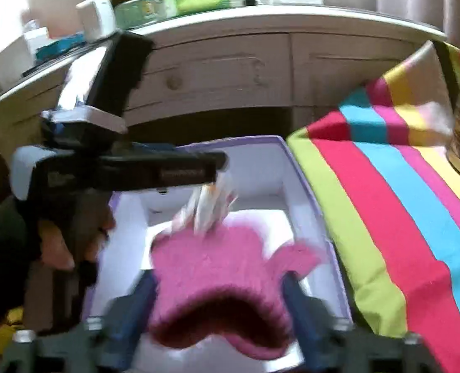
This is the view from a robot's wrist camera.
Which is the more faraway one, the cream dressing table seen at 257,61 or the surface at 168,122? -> I'd go with the surface at 168,122.
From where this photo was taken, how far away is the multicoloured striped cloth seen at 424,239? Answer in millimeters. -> Roughly 198 mm from the viewpoint.
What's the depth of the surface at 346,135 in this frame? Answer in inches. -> That's 13.9 in.
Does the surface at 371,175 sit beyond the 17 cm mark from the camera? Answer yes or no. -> Yes.
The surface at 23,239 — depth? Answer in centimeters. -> Approximately 9.8 cm.
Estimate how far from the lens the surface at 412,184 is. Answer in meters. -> The depth is 0.258 m.
